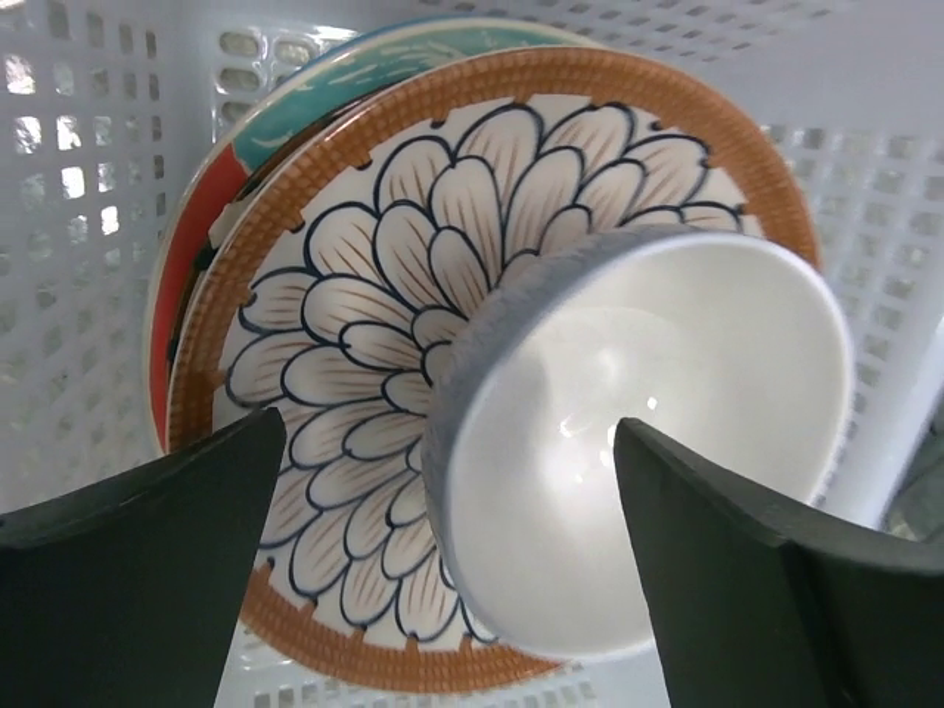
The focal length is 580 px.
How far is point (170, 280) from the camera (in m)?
0.15
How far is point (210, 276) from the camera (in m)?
0.12
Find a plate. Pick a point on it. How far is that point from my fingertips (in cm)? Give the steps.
Where the fingertips would meet: at (447, 426), depth ≈ 14.9 cm
Plate: at (469, 170), depth ≈ 15.4 cm
Ahead = object depth − fingertip depth = 15.4 − 14.9 = 0.5 cm
Right of the fingertips ≈ 0.6 cm
Down from the fingertips ≈ -6.8 cm
Distance = √(ahead² + right² + down²) = √(0.5² + 0.6² + (-6.8)²) = 6.8 cm
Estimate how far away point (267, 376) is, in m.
0.15
